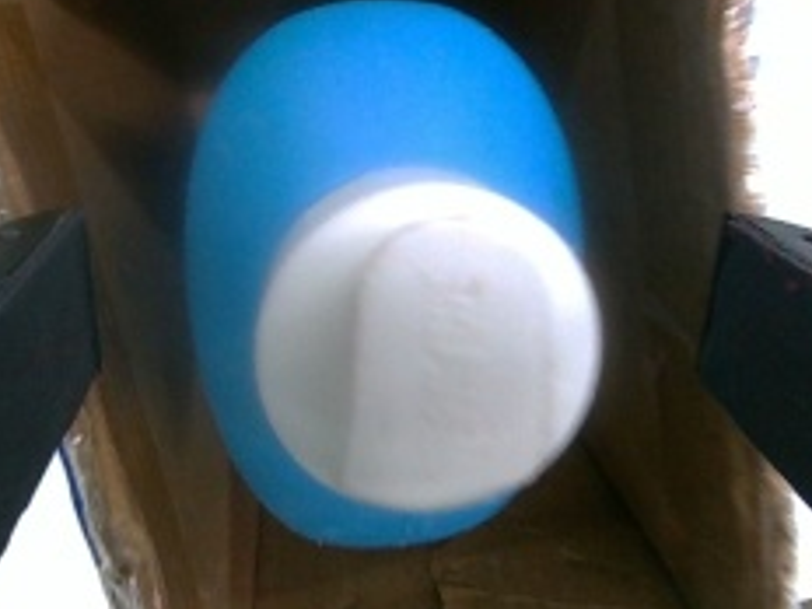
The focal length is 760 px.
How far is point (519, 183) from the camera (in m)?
0.09
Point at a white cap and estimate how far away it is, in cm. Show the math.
Position in the image: (428, 334)
Opposite edges: (257, 344), (600, 344)
Size in the image = 600 - 257 = 343 px
Actual size ~ 3.3 cm
Distance = focal length * actual size / size in the image = 760 * 3.3 / 343 = 7.3 cm
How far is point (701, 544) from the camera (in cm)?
12.7
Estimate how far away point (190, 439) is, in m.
0.15
